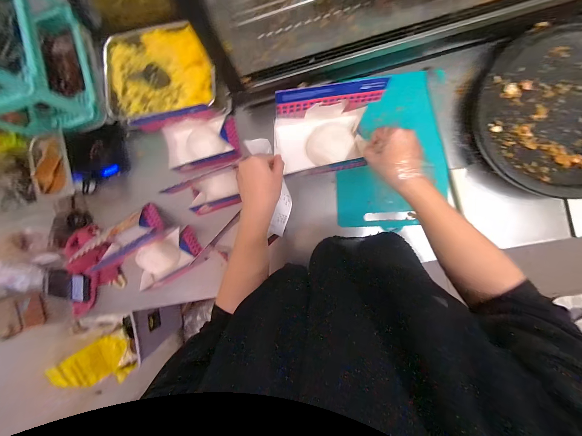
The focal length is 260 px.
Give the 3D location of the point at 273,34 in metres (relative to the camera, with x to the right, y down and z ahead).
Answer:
(-0.036, -0.379, 0.531)

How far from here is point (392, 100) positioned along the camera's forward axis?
1.960 feet

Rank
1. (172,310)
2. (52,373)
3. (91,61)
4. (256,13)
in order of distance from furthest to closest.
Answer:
1. (172,310)
2. (52,373)
3. (91,61)
4. (256,13)

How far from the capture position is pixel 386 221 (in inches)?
24.24

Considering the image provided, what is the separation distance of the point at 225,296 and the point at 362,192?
0.385 meters

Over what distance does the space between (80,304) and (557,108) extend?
1225 mm

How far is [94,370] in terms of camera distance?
853 millimetres

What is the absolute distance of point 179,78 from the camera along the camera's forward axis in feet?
2.214

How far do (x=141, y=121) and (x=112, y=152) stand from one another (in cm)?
21.0

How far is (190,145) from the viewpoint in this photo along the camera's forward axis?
657 mm

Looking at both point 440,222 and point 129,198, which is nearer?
point 440,222

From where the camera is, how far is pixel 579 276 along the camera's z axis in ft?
4.895

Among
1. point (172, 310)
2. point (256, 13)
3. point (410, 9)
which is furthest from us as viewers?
point (172, 310)

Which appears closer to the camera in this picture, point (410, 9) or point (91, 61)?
point (410, 9)

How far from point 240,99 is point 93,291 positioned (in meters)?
0.661

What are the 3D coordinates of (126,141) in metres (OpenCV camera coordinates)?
(-0.464, -0.218, 0.728)

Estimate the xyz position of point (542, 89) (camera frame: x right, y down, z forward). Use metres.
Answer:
(0.517, -0.266, 0.531)

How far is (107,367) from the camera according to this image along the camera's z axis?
88.0 cm

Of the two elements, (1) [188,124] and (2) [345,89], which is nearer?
(2) [345,89]

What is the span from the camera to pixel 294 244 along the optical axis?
0.772 meters

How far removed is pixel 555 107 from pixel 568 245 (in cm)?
147.1

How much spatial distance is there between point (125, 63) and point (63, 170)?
328 mm

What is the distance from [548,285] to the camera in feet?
5.270
